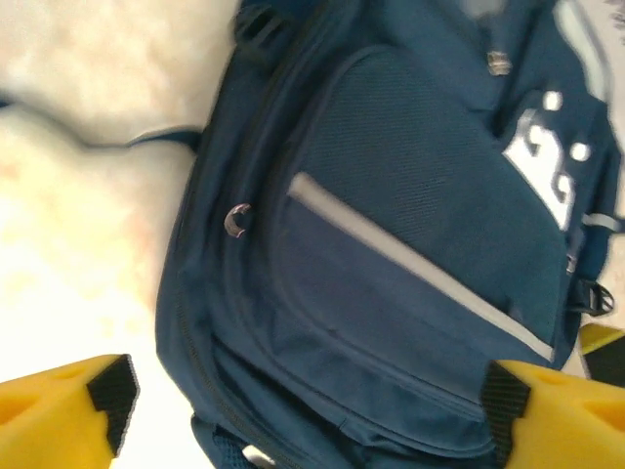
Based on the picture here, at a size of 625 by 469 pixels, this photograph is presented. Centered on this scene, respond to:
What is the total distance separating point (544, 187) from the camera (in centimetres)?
29.2

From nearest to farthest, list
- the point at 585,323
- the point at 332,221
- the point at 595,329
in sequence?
the point at 332,221, the point at 595,329, the point at 585,323

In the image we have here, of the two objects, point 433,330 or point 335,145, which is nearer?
point 335,145

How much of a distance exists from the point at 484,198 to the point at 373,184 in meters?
0.091

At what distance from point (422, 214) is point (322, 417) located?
0.133 meters

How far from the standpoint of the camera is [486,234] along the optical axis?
25.1 centimetres

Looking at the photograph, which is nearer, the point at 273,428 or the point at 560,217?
the point at 273,428

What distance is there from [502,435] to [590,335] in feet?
0.911

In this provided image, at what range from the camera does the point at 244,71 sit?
0.727 feet

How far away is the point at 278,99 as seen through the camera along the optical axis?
201 millimetres

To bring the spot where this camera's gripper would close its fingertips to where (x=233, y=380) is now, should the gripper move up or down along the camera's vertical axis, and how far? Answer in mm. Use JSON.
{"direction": "down", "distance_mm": 44}

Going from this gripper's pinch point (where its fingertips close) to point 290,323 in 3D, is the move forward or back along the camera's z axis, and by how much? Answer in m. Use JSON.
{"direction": "forward", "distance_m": 0.108}

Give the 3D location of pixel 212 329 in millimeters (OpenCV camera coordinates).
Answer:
(-51, 50, 208)

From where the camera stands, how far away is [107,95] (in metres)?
0.235

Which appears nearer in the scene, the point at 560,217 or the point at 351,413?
the point at 351,413

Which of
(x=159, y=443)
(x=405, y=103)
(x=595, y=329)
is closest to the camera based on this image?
(x=405, y=103)

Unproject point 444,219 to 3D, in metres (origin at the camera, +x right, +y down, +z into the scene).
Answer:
(0.085, -0.011, 0.235)

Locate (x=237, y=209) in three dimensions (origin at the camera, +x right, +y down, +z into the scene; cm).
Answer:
(-3.4, -1.4, 19.3)

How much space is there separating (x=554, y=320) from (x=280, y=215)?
22.8 centimetres

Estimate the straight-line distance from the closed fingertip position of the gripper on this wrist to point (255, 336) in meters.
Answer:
0.112

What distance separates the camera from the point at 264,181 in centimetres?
19.6

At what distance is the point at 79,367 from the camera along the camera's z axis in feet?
0.270

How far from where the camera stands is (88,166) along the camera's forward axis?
0.757 feet

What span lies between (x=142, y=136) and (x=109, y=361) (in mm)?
194

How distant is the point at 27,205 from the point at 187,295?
10.9 cm

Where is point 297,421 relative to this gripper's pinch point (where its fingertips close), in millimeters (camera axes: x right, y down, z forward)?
(-6, 71, 125)

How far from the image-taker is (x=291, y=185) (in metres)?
0.188
